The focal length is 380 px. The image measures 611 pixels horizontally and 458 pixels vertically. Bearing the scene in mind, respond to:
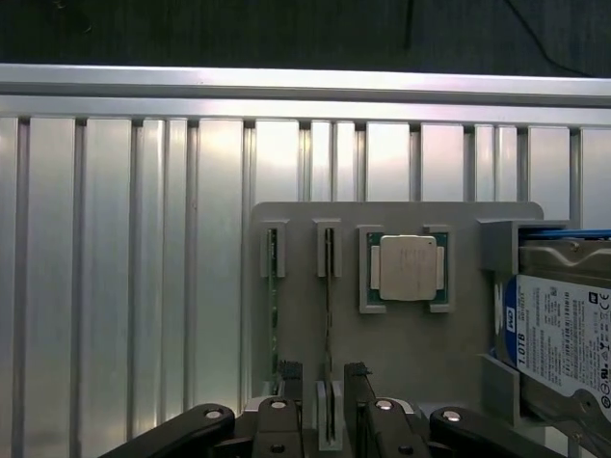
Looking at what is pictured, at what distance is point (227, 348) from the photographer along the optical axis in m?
0.266

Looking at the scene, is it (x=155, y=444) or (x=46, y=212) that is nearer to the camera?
(x=155, y=444)

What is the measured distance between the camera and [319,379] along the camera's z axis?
10.14 inches

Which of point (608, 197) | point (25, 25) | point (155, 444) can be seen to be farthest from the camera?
point (25, 25)

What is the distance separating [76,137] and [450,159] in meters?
0.270

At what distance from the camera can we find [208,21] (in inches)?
44.89

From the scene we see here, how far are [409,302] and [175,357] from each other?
168 mm

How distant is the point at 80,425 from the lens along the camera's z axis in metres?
0.262

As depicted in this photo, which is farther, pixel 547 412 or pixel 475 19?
pixel 475 19

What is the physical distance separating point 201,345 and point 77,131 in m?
0.178

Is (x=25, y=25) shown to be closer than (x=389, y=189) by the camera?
No

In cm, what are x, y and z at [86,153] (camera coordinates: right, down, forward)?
(-15.7, -5.4, 27.0)

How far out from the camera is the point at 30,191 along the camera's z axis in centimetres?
26.5

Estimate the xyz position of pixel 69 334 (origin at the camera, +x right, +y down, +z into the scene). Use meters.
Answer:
(-0.165, 0.074, 0.263)

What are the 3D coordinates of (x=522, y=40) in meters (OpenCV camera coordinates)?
(0.686, -0.596, 1.191)

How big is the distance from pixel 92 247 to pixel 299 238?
0.145 metres

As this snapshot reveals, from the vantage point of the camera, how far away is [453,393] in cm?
26.3

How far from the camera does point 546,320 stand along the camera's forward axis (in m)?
0.206

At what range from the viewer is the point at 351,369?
14.0 centimetres

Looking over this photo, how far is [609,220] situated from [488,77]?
0.457 ft

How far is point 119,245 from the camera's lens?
266 millimetres

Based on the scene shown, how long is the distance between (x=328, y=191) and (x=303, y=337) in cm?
10.4

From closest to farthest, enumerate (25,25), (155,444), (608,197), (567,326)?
(155,444), (567,326), (608,197), (25,25)
